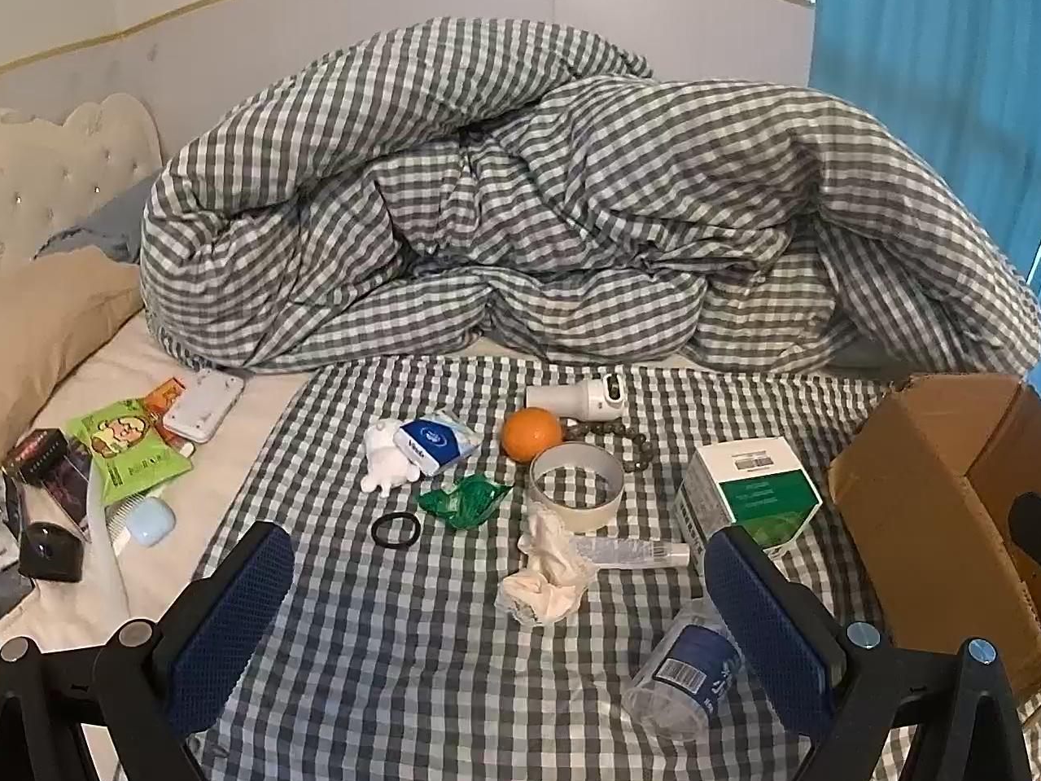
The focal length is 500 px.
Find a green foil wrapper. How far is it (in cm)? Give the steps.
Pixel: (464, 500)
Endpoints: (433, 517), (509, 486)
Size in pixels = sqrt((509 - 433)^2 + (517 - 486)^2) = 82 px
True size: about 7.0 cm
Distance = focal length * true size / size in pixels = 500 * 7.0 / 82 = 42.7 cm
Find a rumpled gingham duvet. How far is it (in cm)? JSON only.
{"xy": [557, 203], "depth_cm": 51.1}
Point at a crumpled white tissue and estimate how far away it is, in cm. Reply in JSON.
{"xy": [545, 573], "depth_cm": 33.7}
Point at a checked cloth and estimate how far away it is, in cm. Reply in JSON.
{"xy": [395, 724], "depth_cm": 27.6}
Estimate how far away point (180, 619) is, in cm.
6.8
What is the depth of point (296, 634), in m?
0.33
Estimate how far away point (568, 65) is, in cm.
51.0
